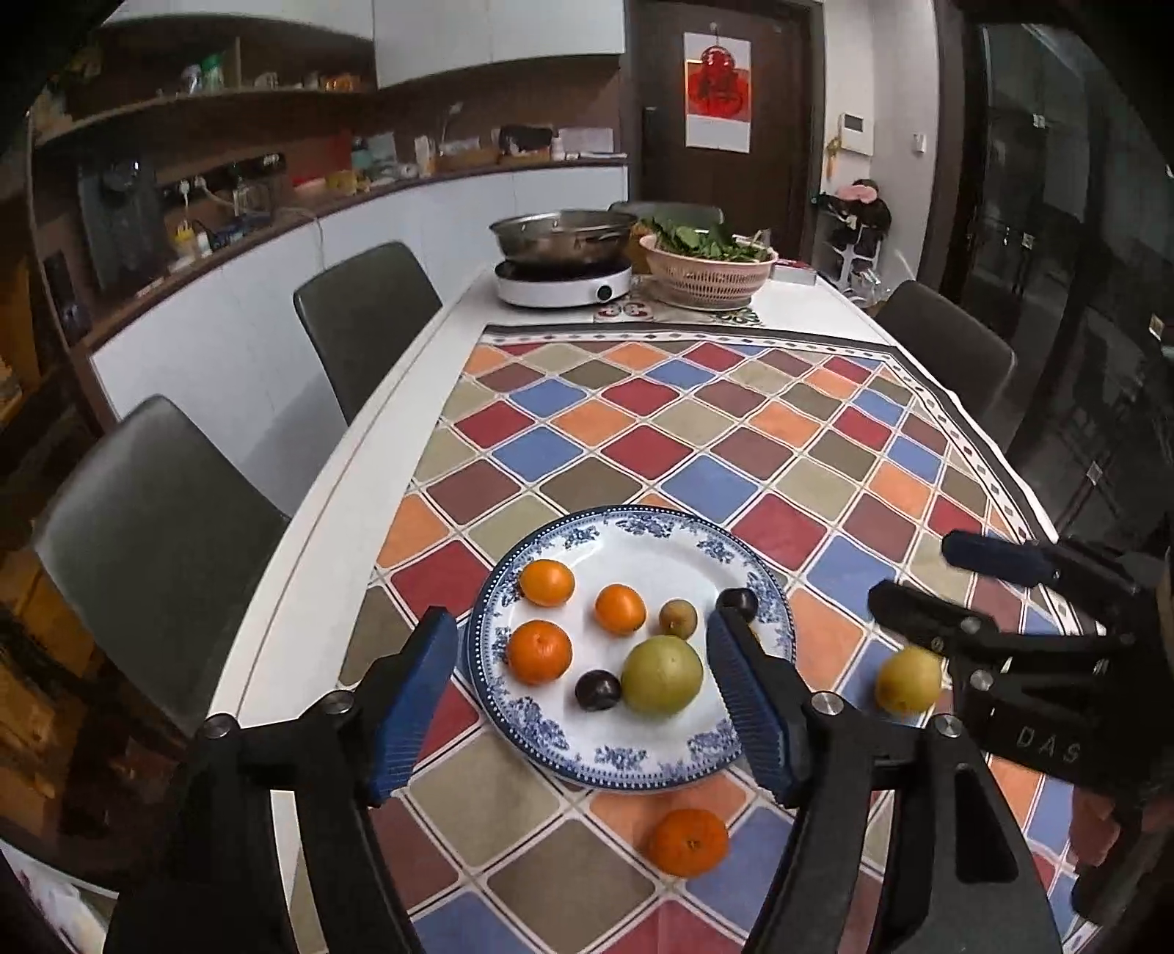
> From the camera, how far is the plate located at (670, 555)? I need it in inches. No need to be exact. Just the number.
13
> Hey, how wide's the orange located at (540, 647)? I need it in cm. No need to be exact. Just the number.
4
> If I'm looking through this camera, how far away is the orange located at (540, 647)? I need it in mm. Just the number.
256
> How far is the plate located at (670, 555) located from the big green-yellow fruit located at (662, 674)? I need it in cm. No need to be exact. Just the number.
12
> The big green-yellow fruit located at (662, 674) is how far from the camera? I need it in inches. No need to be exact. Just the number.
9
